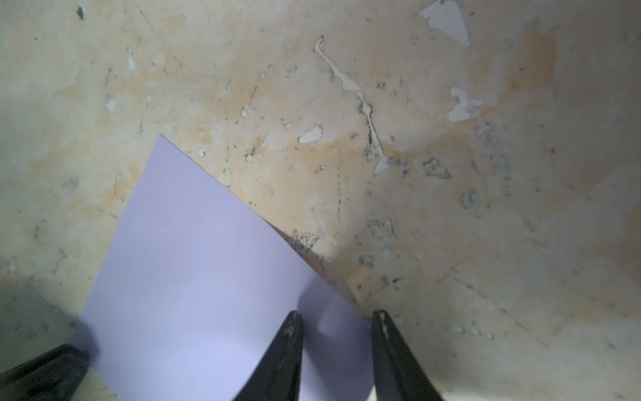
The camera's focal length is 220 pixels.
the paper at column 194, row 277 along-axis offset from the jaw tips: 23 millimeters
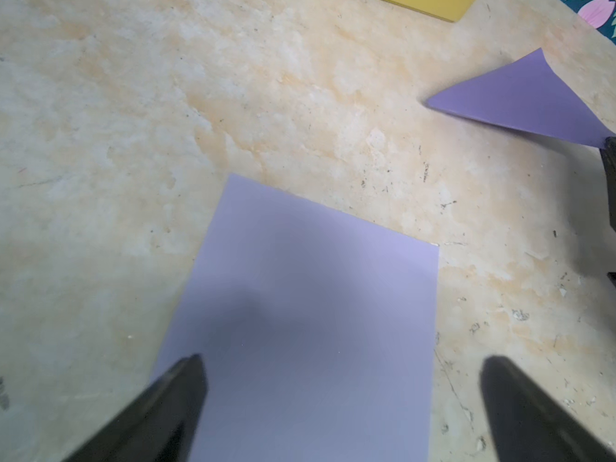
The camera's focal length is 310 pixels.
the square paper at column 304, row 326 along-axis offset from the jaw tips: 58 millimeters
